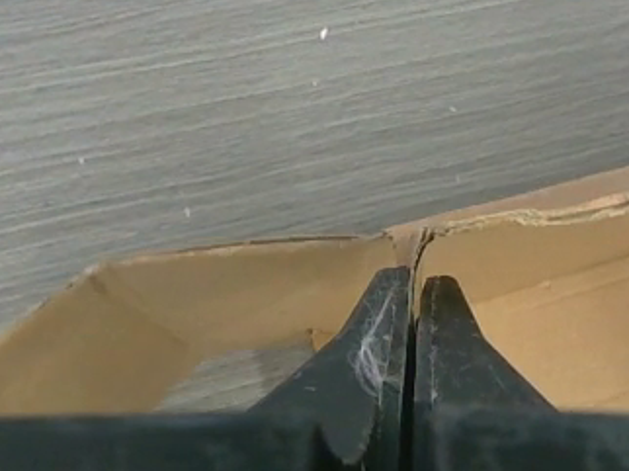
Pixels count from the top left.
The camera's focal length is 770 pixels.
the spot at pixel (327, 34) camera range ... 38.5 cm.
depth at the spot at pixel (276, 69) ... 38.0 cm.
the spot at pixel (141, 214) ↔ the spot at pixel (264, 184) distance ... 5.7 cm.
the spot at pixel (264, 366) distance to camera ... 34.4 cm.
which farther the spot at pixel (184, 86) or the spot at pixel (598, 454) ... The spot at pixel (184, 86).
the spot at pixel (264, 184) camera range ... 36.5 cm.
distance from camera to the spot at pixel (141, 214) ... 36.2 cm.
